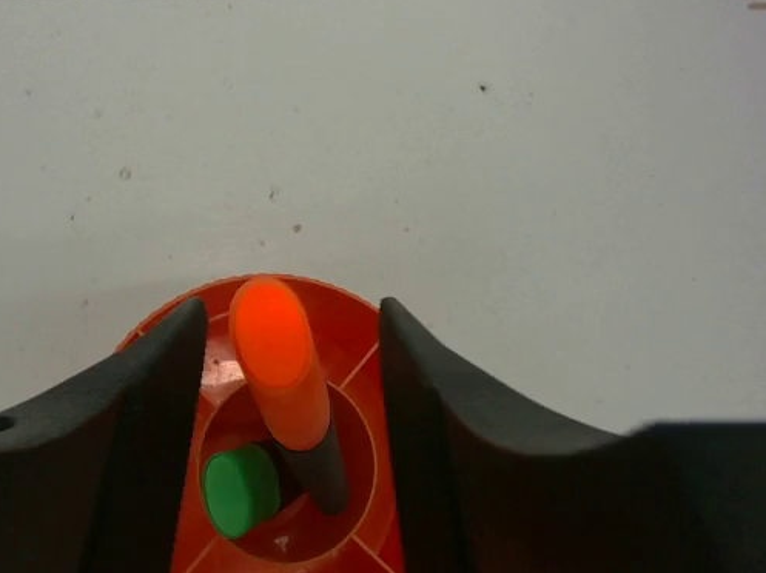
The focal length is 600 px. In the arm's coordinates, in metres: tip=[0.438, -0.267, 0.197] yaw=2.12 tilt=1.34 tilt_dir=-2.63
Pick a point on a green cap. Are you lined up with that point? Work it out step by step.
Green cap: pixel (241, 492)
Where the gripper would land, going straight down: (257, 409)
Gap right in the picture ~ -0.005 m
Gap up in the picture ~ -0.029 m
Picture right, in the arm's axes = (cos(yaw), sin(yaw)) = (cos(2.12), sin(2.12)) = (-0.522, 0.853)
Picture up, in the arm's axes = (-sin(yaw), cos(yaw)) = (-0.853, -0.522)
Move = gap right * picture right + gap up * picture up = -0.005 * (-0.522, 0.853) + (-0.029) * (-0.853, -0.522) = (0.027, 0.011) m
Goal = tip + move = (0.438, -0.267) + (0.027, 0.011) = (0.465, -0.256) m
Distance to move = sqrt(0.027**2 + 0.011**2) = 0.029 m
Lined up (within 0.02 m)? 0.029 >= 0.02, so no
